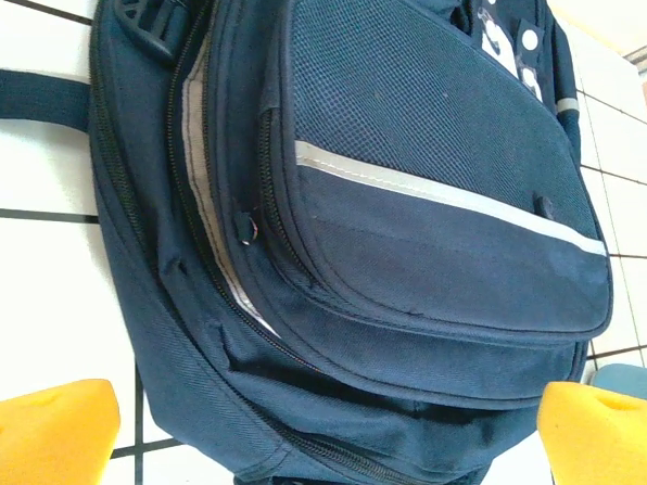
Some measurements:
how far away is the point at (128, 326) from the camera in this shot
(Unit: cm)
17.4 cm
how far away is the point at (557, 186) from the camera in this shot
(Unit: cm)
25.9 cm
how far away is the point at (114, 331) from the camera in this shot
(Unit: cm)
18.6 cm
how far away is the point at (365, 472) from the camera in this shot
(Unit: cm)
18.0 cm
how far away is the point at (185, 340) from the camera in this shot
(Unit: cm)
16.5 cm
how far away is the point at (124, 393) from the camera in this shot
(Unit: cm)
18.3 cm
How far does the camera sit from the point at (148, 355), in cm?
17.0 cm
